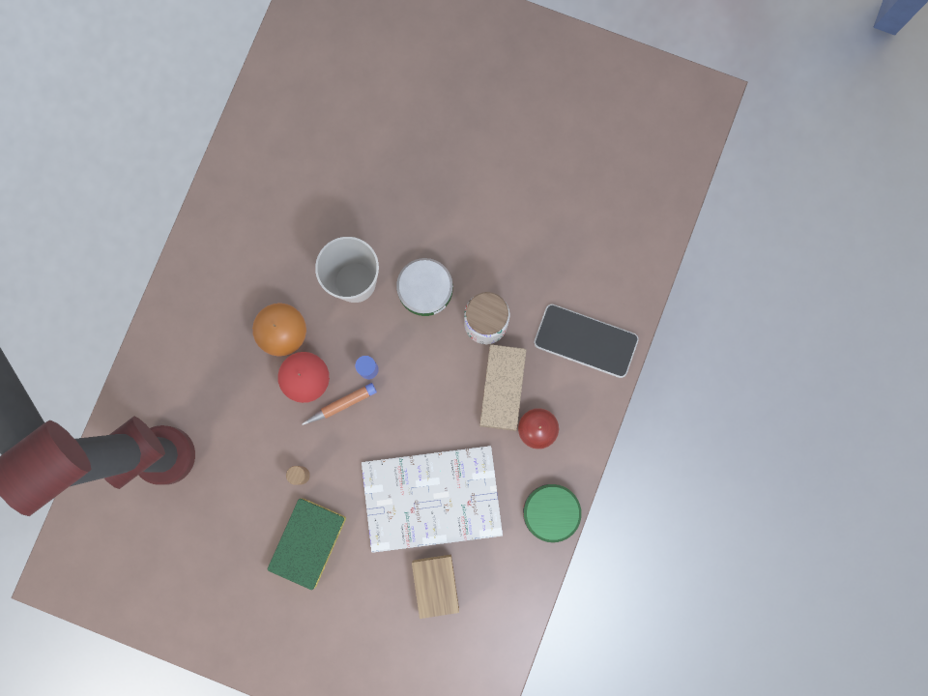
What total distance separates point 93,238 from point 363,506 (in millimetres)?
1158

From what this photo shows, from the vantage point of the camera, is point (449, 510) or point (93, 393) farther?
point (93, 393)

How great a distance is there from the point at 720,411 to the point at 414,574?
1.042m

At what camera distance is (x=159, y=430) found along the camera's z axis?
152.3 centimetres

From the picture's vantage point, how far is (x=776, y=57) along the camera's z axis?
93.97 inches

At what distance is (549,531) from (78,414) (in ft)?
4.130

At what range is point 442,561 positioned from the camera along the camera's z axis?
1487 millimetres

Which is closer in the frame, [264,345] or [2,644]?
[264,345]

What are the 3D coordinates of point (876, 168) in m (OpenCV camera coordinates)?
(0.945, -0.411, 2.353)

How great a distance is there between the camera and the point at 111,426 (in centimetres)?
155.9

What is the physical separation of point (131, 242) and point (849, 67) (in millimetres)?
1700

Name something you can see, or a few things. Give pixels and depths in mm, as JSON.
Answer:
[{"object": "cylinder", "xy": [366, 367], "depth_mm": 1516}, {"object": "jar", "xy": [486, 318], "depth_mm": 1475}]

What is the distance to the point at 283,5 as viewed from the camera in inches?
64.73

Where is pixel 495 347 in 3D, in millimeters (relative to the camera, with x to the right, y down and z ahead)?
(47, -1, 1532)

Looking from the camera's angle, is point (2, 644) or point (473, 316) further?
point (2, 644)

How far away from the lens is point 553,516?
4.943 feet

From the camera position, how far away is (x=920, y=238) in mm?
2332

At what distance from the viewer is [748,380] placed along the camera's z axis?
2291 mm
